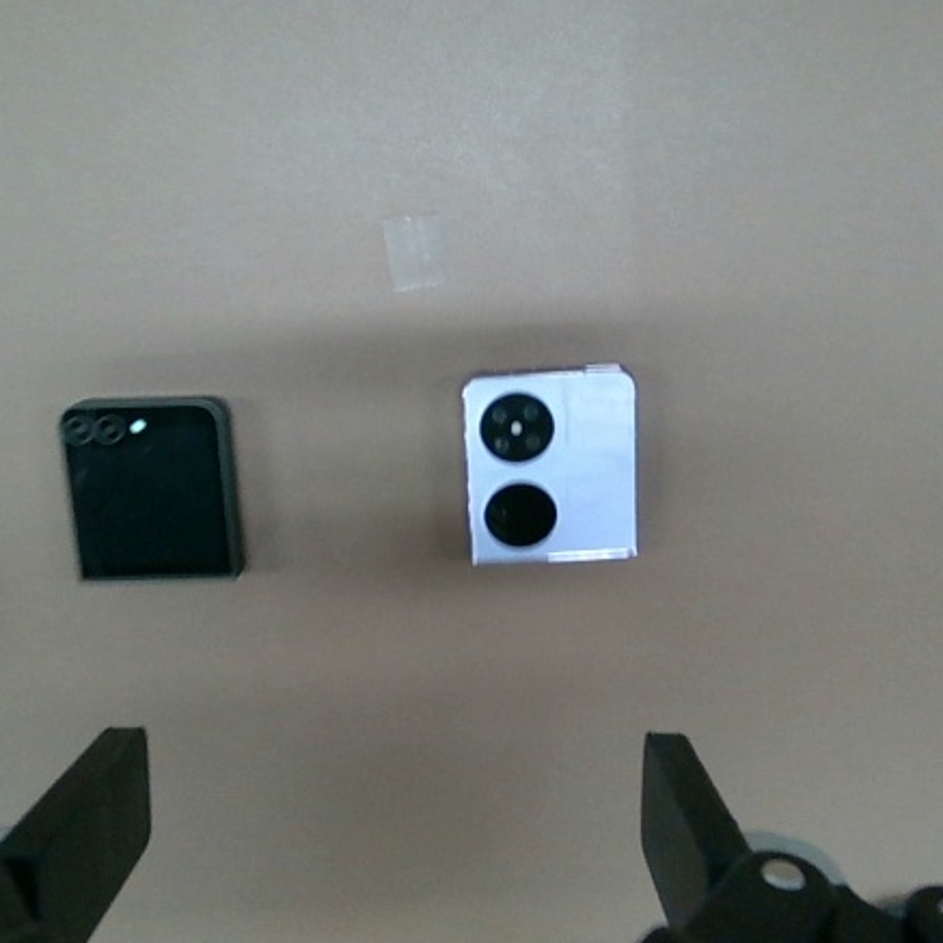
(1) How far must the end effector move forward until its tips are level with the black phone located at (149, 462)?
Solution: Approximately 0.214 m.
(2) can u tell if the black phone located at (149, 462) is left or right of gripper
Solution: Left.
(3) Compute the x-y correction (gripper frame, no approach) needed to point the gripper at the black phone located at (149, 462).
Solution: Left by 0.125 m, up by 0.031 m.
